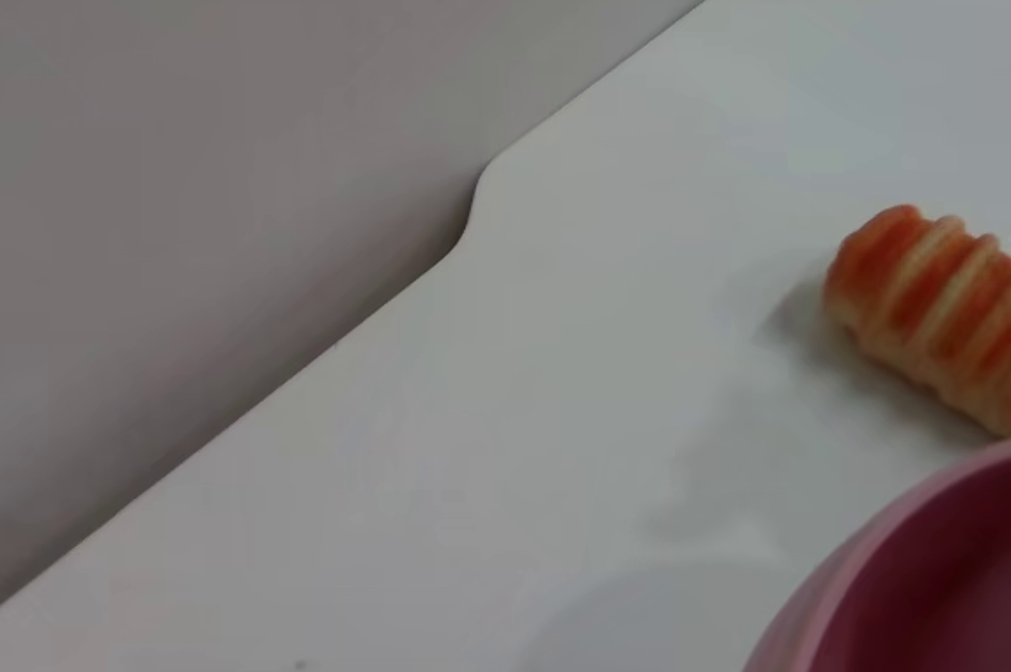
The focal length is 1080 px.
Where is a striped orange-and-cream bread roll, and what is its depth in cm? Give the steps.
Location: (935, 315)
Edge pixels: (905, 376), (990, 235)
Apparent span = √((990 − 905)² + (376 − 235)²) = 165 px
Physical span ≈ 5.1 cm
Distance = focal length × physical span ÷ apparent span = 1080 × 5.1 ÷ 165 = 33.4 cm
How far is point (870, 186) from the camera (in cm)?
42.7
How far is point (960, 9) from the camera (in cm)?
50.4
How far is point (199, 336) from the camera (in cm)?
36.2
